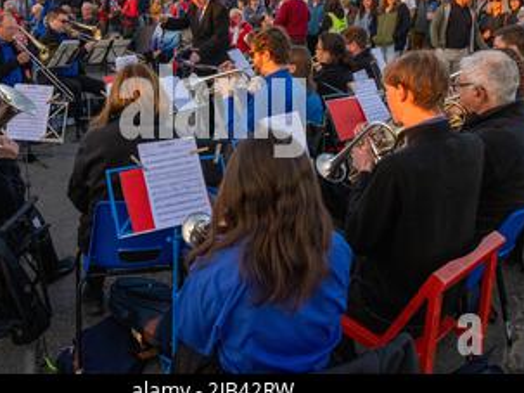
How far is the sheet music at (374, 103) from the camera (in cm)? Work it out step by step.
Edges: (361, 79), (381, 122)
Actual size ≈ 35.0 cm
Apparent size = √((381 - 361)² + (122 - 79)²) = 47 px
Focal length ≈ 550 px
Depth = focal length · actual size / apparent size = 550 · 35.0 / 47 = 409.6 cm
